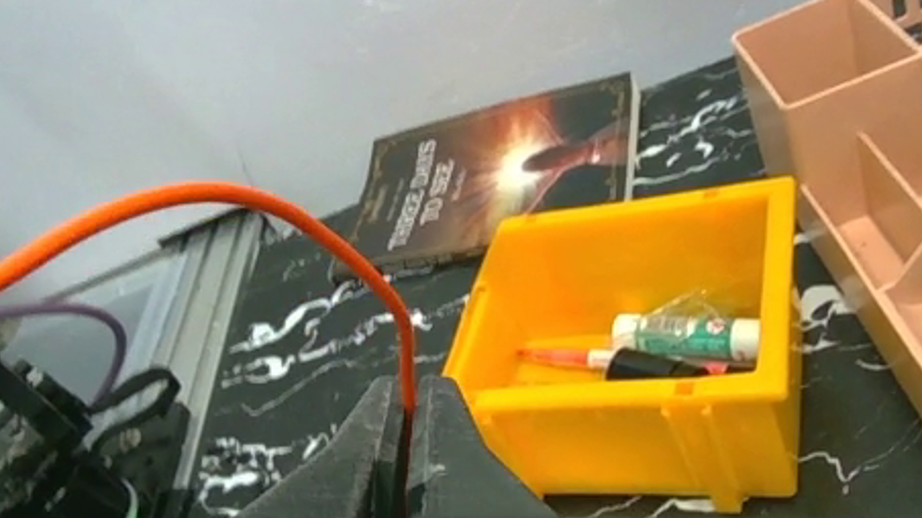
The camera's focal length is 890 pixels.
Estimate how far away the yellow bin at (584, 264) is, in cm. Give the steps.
True span ≈ 13.0 cm
Edge pixels: (616, 205), (629, 493)
Apparent span = √((629 − 616)² + (493 − 205)²) = 288 px
Depth = focal length × true span ÷ apparent span = 890 × 13.0 ÷ 288 = 40.2 cm
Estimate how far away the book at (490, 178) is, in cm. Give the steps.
True span ≈ 20.5 cm
Edge pixels: (357, 215), (635, 139)
Apparent span = √((635 − 357)² + (215 − 139)²) = 288 px
Depth = focal length × true span ÷ apparent span = 890 × 20.5 ÷ 288 = 63.4 cm
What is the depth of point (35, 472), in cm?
43.6
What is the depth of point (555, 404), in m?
0.340
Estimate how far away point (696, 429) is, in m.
0.325
